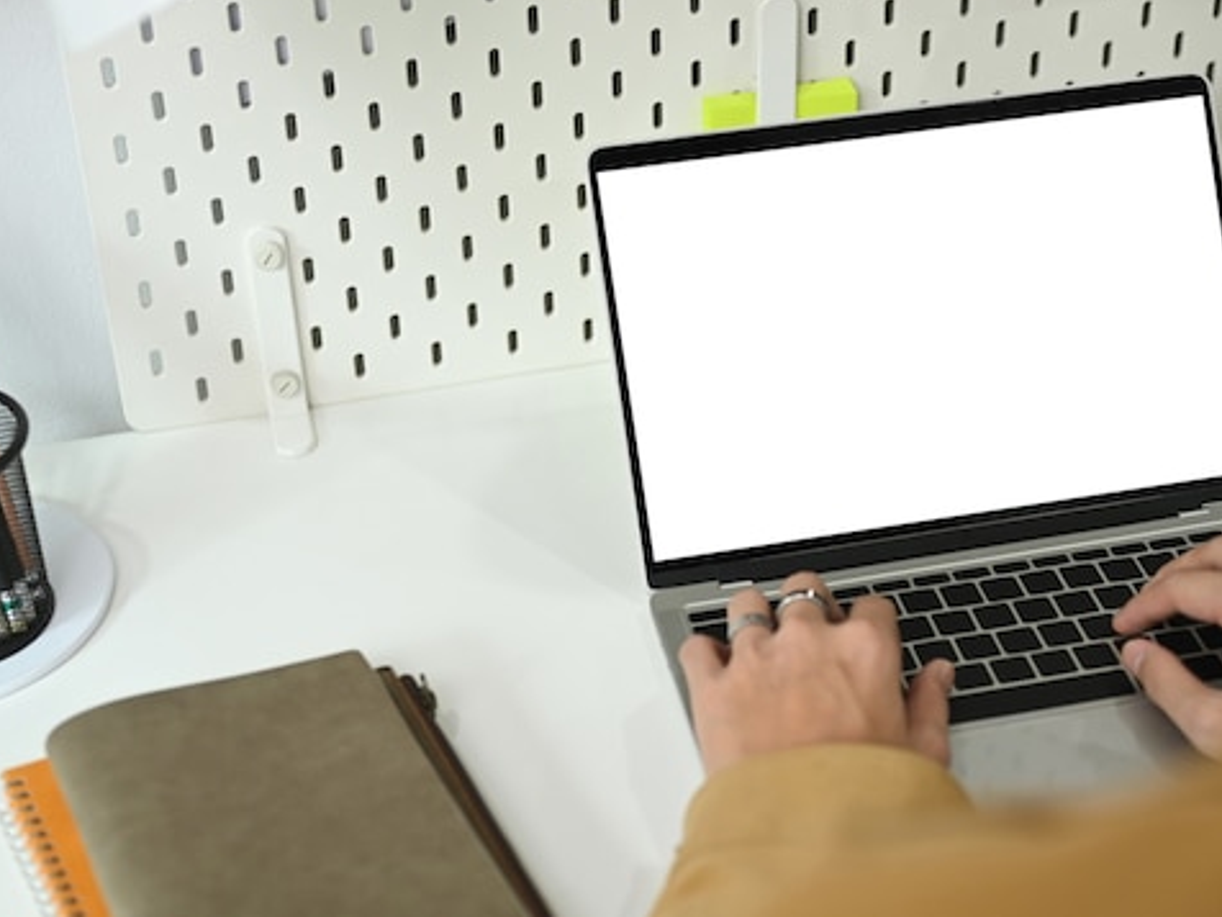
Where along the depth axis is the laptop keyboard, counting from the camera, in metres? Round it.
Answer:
I'd say 1.3 m.
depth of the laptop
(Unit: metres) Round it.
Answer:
Roughly 1.4 m.
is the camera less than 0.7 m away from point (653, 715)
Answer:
no
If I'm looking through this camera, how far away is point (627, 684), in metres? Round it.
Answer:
It's 1.3 m away.
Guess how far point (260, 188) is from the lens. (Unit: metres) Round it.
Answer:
Estimated at 1.4 m.
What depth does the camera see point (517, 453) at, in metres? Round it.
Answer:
Somewhere near 1.4 m.
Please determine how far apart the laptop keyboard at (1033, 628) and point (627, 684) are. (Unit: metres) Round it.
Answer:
Best guess: 0.2 m.
